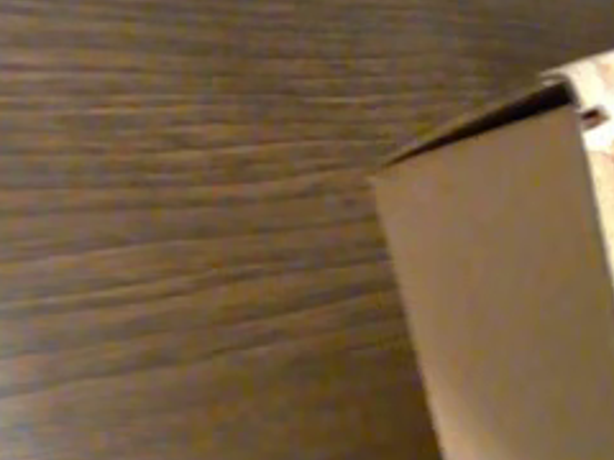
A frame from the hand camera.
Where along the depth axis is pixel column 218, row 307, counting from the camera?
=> 17.1 centimetres.
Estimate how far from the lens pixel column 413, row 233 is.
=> 10.5 centimetres.
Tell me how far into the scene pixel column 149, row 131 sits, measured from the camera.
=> 15.5 centimetres.
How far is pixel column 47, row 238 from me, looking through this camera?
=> 15.0 centimetres.
